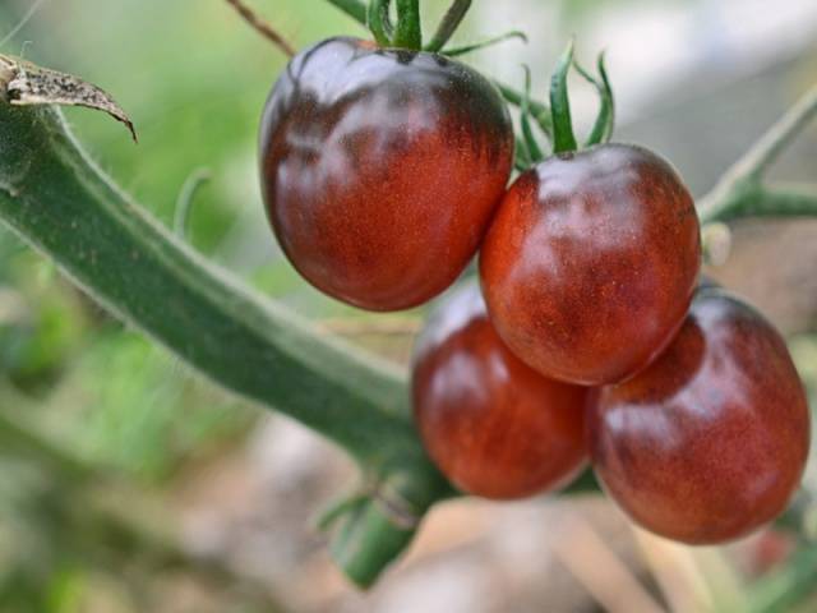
Give an estimate of the overall length of the tomato cluster. Roughly is fine. Write numbers in words.
nine centimetres

gripper aperture needed for the tomato calyx located at [563, 113]? Roughly is fine. Write numbers in words.
two centimetres

open gripper how much for the dark red tomato located at [381, 169]? Roughly is fine. Write numbers in words.
three centimetres

